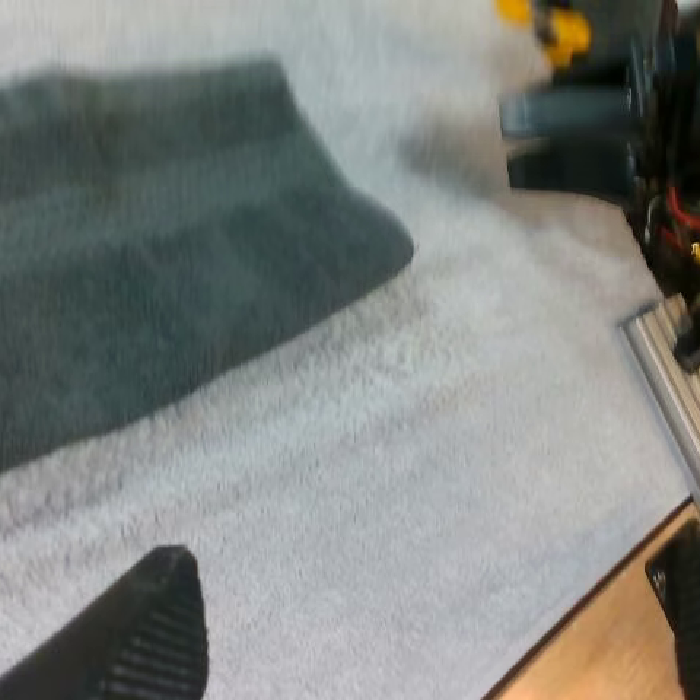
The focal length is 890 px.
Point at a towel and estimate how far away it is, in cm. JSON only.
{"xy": [110, 308], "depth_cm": 34.7}
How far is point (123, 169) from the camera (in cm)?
37.3
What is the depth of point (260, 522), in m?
0.365
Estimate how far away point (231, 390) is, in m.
0.375
